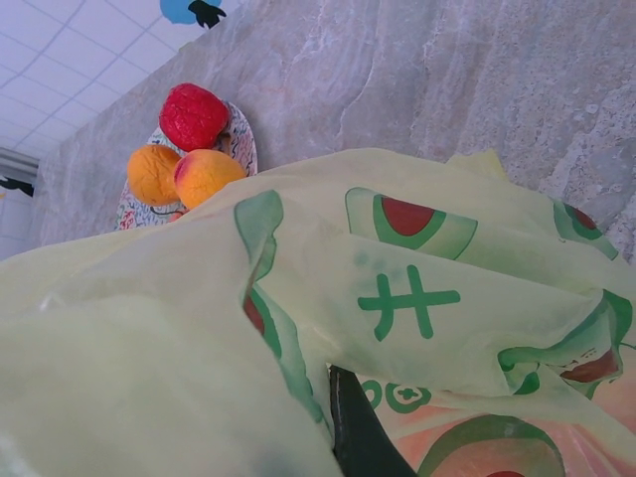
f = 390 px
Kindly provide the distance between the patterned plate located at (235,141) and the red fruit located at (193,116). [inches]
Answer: Straight line: 1.9 inches.
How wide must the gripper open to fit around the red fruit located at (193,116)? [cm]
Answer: About 5.7 centimeters.
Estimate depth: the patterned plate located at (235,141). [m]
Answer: 0.400 meters.
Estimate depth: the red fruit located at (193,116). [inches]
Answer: Around 14.6 inches.
